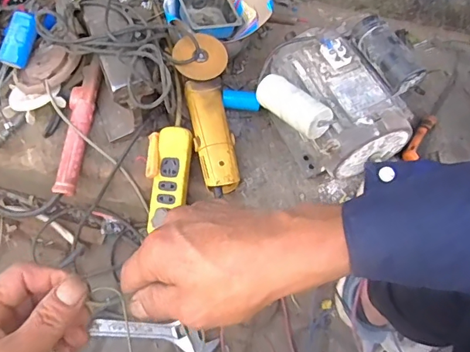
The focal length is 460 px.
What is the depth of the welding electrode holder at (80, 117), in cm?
83.8
